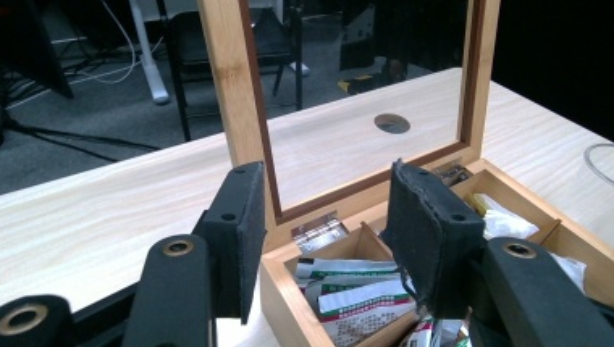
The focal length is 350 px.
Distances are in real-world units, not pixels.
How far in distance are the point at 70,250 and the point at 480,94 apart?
38.5 centimetres

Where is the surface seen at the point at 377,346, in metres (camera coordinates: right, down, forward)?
(0.041, 0.102, 0.208)

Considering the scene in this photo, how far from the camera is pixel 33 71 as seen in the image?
1.449 meters

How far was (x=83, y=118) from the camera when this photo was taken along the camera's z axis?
1.507 meters

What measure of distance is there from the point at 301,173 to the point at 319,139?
0.085ft

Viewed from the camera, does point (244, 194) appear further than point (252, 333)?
No

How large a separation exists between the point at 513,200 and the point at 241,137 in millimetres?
237

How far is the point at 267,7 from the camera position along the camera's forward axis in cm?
18.6

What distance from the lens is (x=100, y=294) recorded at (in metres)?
0.281

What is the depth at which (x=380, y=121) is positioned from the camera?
262 mm

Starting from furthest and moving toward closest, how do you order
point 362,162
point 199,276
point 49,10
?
point 49,10
point 362,162
point 199,276

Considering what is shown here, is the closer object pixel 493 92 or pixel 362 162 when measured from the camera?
pixel 362 162

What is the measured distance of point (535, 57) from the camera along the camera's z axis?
1066mm

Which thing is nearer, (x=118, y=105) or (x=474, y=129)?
(x=474, y=129)

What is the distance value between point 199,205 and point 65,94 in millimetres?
1395

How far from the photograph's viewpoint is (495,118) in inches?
20.18

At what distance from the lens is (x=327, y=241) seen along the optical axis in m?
0.246

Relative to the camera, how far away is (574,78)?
3.209ft

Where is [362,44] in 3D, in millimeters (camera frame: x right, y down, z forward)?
(36, -84, 228)

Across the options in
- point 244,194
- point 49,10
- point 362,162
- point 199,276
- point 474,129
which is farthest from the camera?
point 49,10

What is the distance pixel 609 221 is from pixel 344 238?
243 mm

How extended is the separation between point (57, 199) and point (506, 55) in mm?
1277

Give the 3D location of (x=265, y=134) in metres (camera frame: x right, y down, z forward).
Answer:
(-0.025, -0.023, 0.207)
